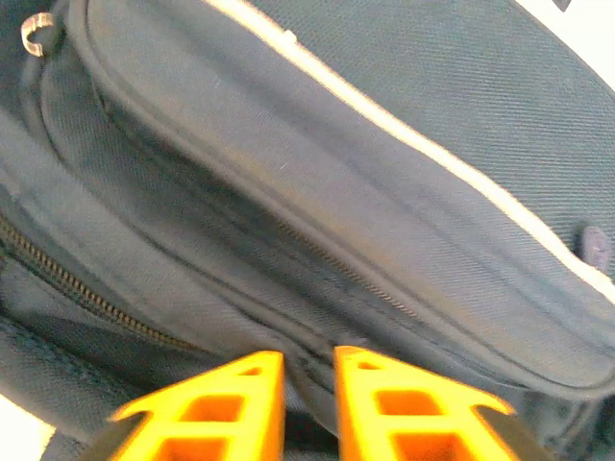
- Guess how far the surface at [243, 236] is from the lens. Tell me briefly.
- The surface at [243, 236] sits 10.2 cm from the camera.
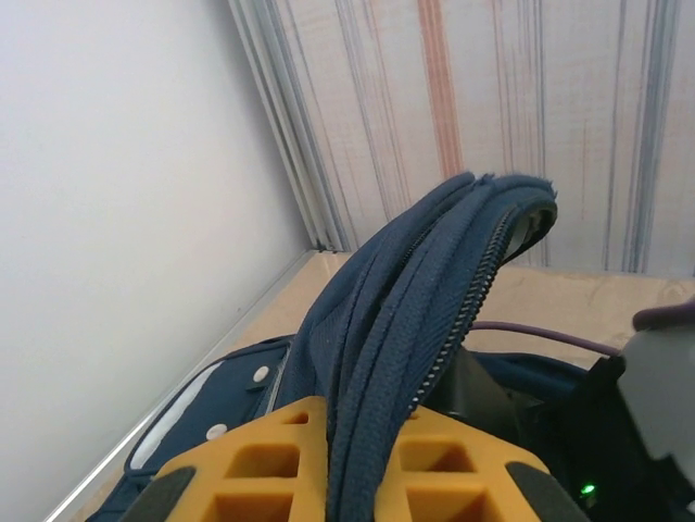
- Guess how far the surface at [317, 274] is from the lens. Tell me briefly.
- The surface at [317, 274] sits 66.2 cm from the camera.
